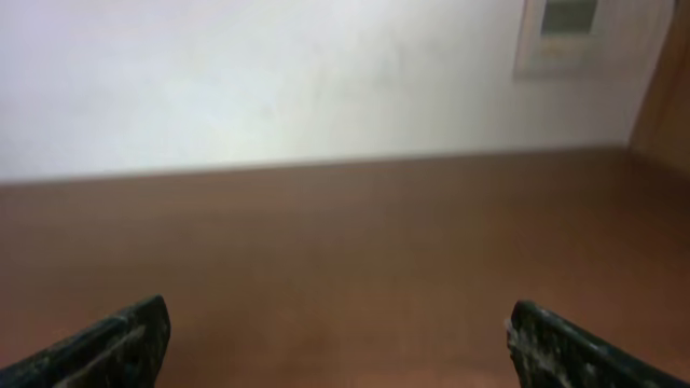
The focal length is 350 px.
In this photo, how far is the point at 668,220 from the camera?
0.432 meters

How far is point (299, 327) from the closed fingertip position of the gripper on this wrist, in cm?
23.8

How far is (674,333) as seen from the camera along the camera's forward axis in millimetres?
289

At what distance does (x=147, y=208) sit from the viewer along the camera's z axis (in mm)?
515

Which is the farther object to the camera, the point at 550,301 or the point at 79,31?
the point at 79,31

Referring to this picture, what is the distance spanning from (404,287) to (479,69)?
0.407m

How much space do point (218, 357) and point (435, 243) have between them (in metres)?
0.257

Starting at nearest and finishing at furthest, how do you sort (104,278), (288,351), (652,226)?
1. (288,351)
2. (104,278)
3. (652,226)

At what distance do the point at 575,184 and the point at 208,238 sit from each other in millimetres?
530

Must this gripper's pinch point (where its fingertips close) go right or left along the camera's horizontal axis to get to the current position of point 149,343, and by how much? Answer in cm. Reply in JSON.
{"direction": "left", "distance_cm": 4.7}

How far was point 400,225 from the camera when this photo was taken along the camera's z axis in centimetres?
44.7

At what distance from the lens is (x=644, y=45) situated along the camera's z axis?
1.858ft

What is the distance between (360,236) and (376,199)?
9.2 cm

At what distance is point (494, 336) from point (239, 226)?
32.2cm

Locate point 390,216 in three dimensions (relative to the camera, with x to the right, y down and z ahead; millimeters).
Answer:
(65, 32, 469)

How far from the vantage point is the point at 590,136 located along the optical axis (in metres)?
0.642

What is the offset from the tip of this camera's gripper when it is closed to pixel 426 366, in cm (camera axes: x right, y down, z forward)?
(6.6, 10.2, 17.8)

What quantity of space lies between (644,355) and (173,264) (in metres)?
0.450

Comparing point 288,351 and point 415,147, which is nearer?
point 288,351

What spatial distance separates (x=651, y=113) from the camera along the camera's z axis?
0.602 meters

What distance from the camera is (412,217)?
464mm

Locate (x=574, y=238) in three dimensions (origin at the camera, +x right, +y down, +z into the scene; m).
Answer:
(0.272, 0.054, 0.407)

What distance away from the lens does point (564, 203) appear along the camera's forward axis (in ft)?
1.568

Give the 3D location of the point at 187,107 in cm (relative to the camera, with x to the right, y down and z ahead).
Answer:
(-25.6, -14.1, 57.6)

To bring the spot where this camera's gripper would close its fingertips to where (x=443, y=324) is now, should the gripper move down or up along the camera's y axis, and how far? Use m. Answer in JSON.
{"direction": "down", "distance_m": 0.082}

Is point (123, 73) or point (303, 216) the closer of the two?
point (303, 216)

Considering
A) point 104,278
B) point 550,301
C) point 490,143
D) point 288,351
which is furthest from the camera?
point 490,143
